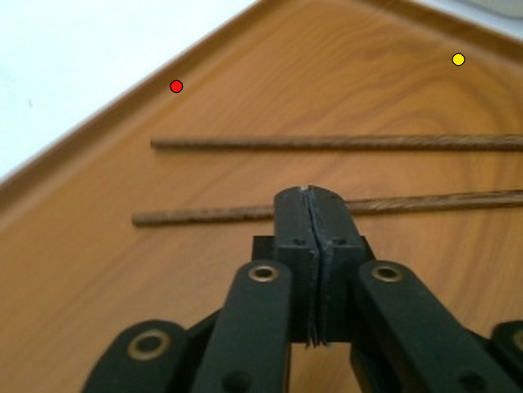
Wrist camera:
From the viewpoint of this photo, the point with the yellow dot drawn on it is 8.0in away.
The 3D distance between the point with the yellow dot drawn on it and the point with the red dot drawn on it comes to 6.4in.
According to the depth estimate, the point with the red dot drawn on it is 7.8in from the camera.
